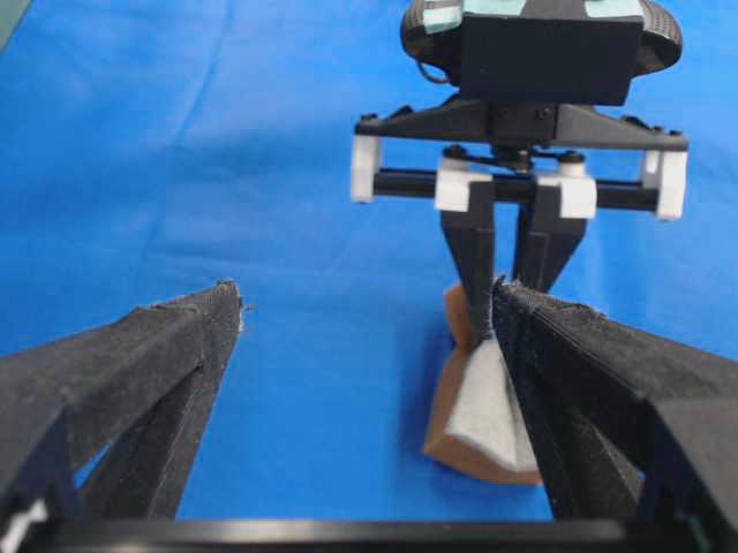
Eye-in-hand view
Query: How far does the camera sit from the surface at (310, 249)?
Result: Roughly 16.6 in from the viewpoint.
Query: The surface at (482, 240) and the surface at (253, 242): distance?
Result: Roughly 6.6 in in a straight line.
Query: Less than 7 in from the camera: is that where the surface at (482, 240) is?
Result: no
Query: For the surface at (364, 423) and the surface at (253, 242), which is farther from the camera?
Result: The surface at (253, 242) lies farther out.
